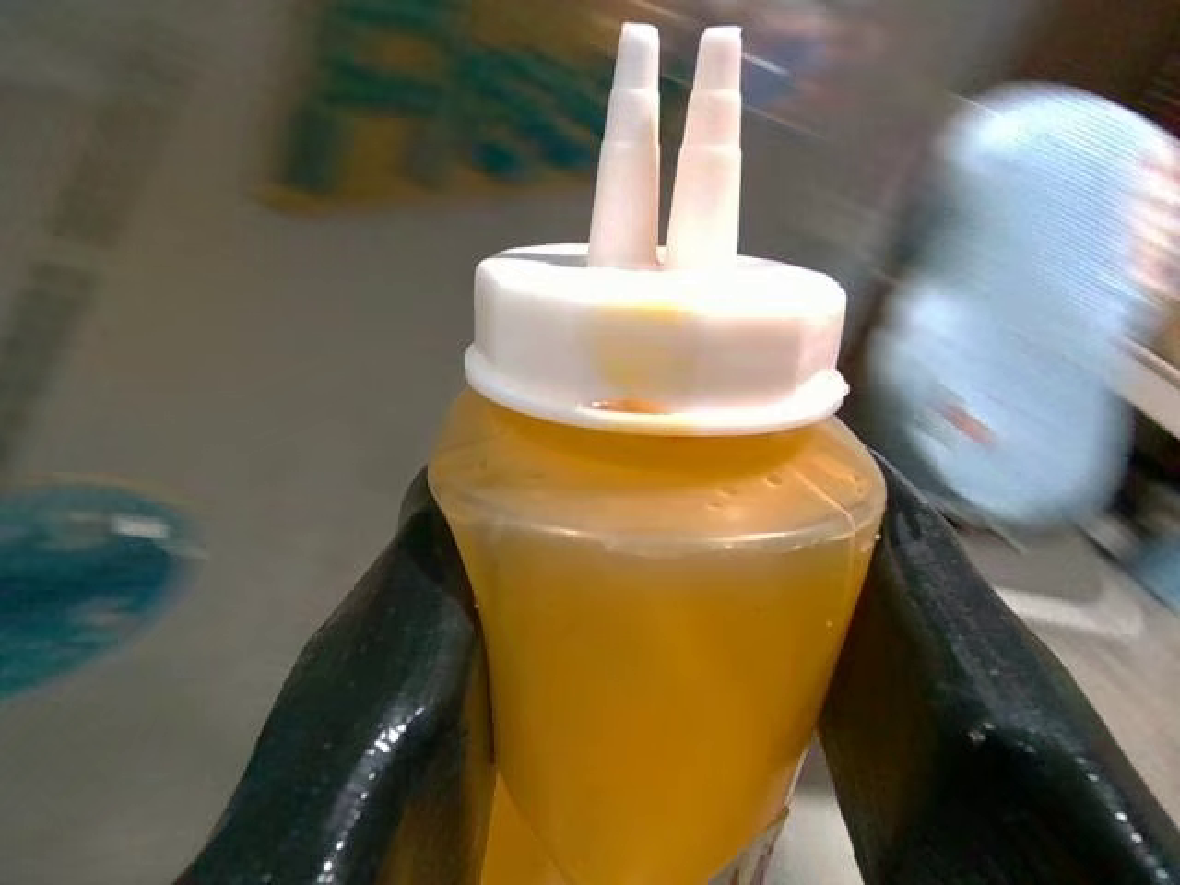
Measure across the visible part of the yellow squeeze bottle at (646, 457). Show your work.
True span ≈ 4.3 cm
Opposite edges: (433, 486), (848, 431)
Span in pixels = sqrt((848 - 433)^2 + (486 - 431)^2) = 419 px
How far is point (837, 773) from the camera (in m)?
0.08
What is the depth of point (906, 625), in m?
0.06
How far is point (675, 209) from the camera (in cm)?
6.9
